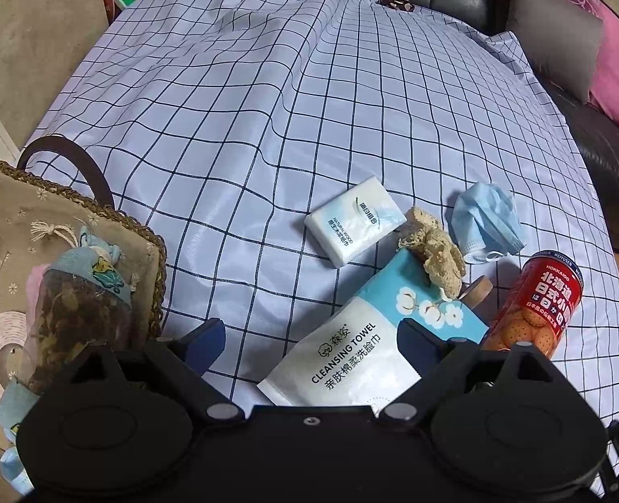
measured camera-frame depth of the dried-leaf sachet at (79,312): 4.5 in
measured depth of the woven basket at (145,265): 6.3 in
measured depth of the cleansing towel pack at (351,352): 7.3 in
